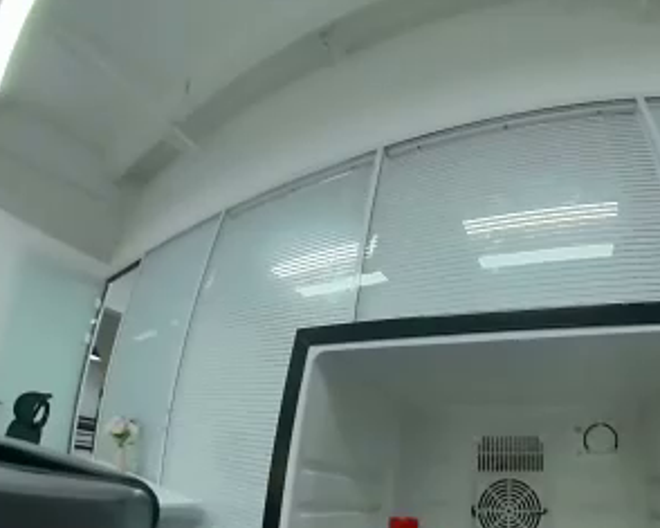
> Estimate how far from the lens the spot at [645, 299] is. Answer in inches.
about 25.6 inches
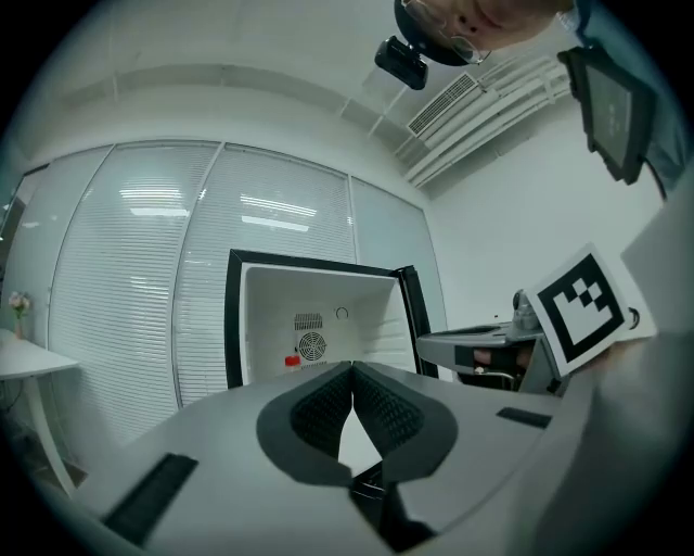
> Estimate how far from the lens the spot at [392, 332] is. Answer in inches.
about 17.6 inches
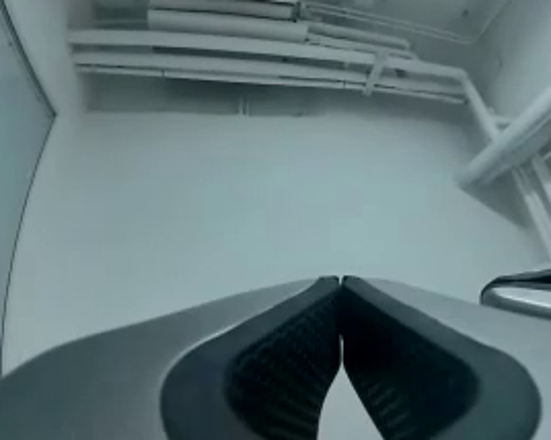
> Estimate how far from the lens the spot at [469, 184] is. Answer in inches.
about 83.7 inches
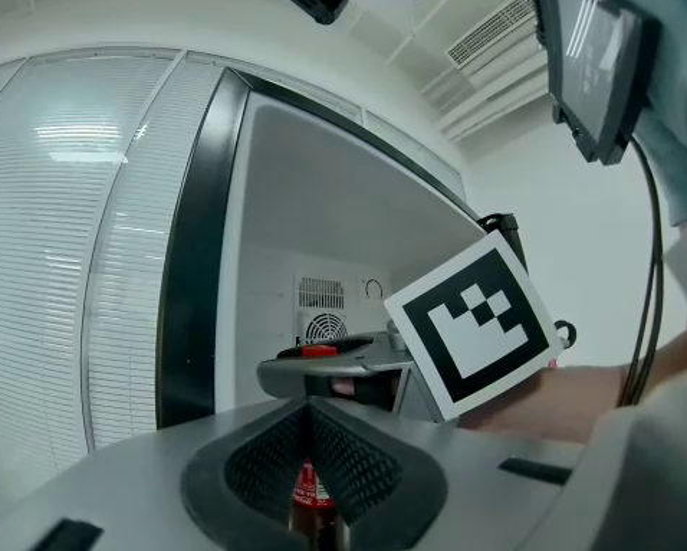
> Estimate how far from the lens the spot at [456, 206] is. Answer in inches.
about 10.5 inches
